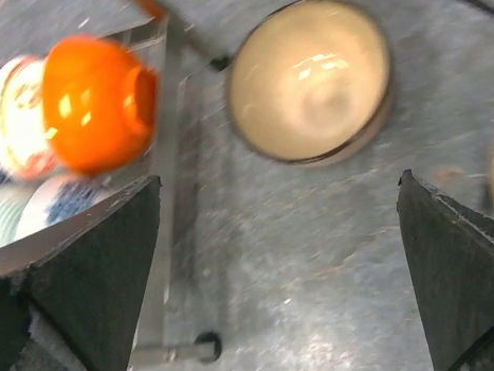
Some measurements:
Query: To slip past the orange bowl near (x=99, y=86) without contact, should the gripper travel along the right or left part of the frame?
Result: Right
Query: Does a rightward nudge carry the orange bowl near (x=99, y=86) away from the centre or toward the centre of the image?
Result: Toward the centre
